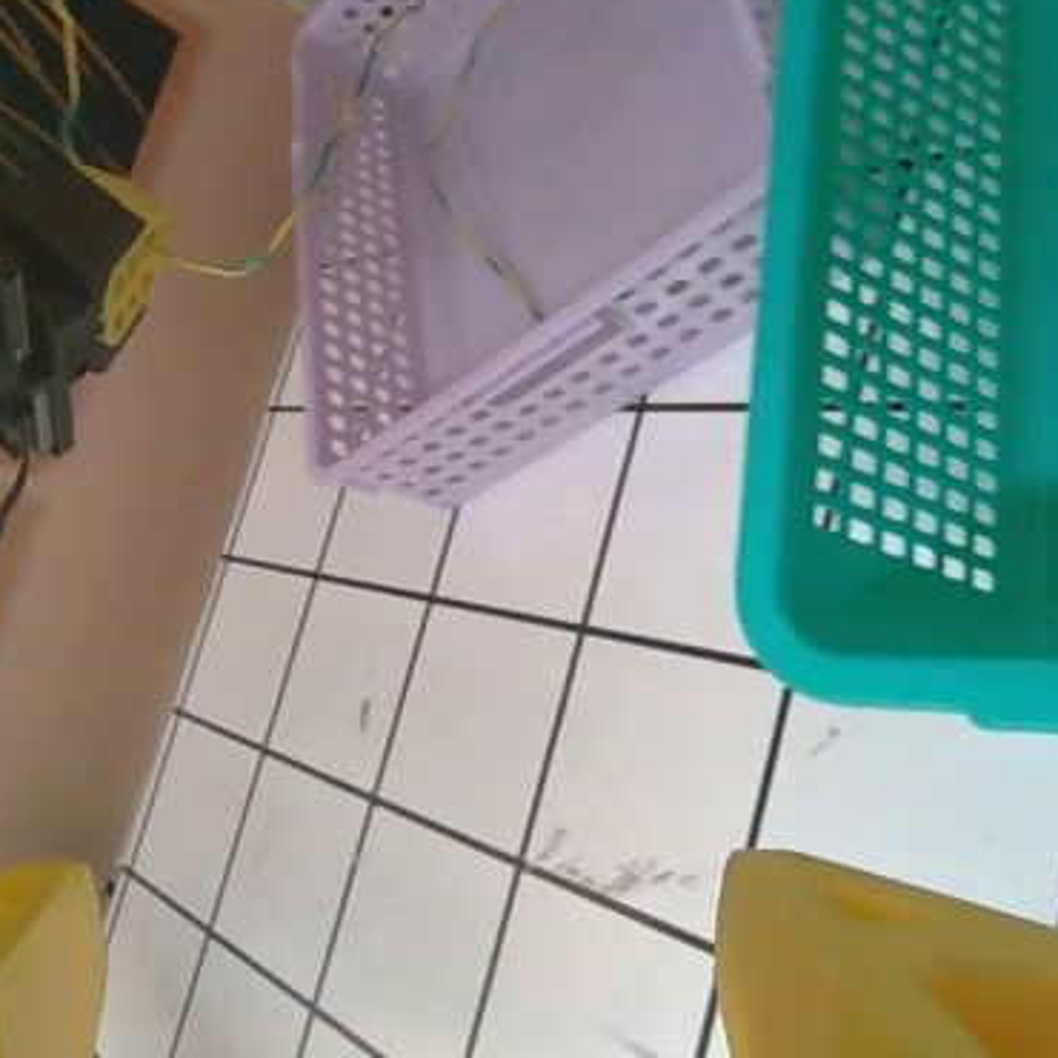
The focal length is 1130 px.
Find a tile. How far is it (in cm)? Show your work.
Pixel: (659, 756)
Opposite edges: (621, 902), (687, 660)
Size in the image = sqrt((687 - 621)**2 + (902 - 660)**2) = 251 px
Physical size ~ 9.4 cm
Depth = focal length * physical size / size in the image = 1130 * 9.4 / 251 = 42.3 cm
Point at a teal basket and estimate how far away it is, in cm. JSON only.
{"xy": [1022, 473], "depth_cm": 35.1}
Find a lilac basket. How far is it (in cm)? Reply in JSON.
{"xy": [601, 141], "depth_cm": 56.2}
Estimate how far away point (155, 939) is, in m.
0.641
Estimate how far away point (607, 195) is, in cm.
54.5
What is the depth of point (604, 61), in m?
0.579
